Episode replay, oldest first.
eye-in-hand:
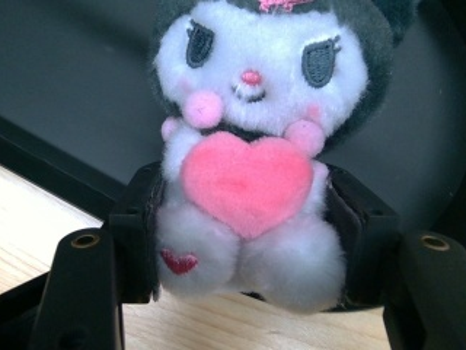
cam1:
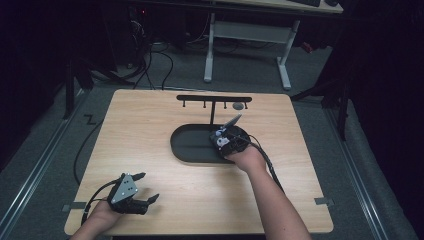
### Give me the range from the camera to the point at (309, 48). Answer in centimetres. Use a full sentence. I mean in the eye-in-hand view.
From the look of it, the point at (309, 48) is 7.0 cm from the camera.

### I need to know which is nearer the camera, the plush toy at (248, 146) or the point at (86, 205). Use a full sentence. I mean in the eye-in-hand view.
For the plush toy at (248, 146) versus the point at (86, 205), closer to the camera is the plush toy at (248, 146).

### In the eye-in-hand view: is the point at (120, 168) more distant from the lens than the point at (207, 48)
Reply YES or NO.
YES

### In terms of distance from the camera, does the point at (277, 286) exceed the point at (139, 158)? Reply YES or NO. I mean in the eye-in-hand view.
NO

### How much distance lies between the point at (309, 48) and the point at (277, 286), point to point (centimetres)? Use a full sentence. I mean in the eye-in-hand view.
Measured point to point, the point at (309, 48) and the point at (277, 286) are 5.3 cm apart.

